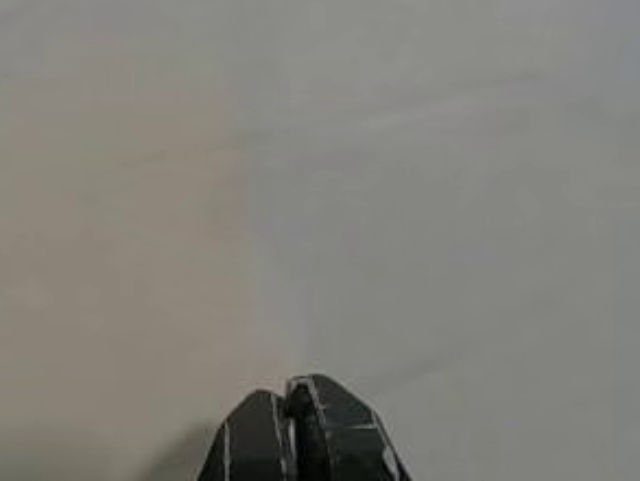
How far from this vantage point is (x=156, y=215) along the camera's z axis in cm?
13.1

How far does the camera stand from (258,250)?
128mm

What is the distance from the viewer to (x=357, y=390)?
0.12 m

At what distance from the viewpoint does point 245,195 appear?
132 millimetres

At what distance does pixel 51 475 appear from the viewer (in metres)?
0.12

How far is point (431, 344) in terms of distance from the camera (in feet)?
0.40

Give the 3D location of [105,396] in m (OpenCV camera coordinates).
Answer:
(-0.030, 0.022, 0.120)

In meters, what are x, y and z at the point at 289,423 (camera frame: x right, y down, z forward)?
(-0.003, 0.019, 0.092)

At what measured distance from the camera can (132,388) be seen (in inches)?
4.74

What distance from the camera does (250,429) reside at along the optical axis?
3.46 inches

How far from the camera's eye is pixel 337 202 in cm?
13.0

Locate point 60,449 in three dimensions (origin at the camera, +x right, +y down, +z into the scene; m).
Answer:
(-0.036, 0.029, 0.118)
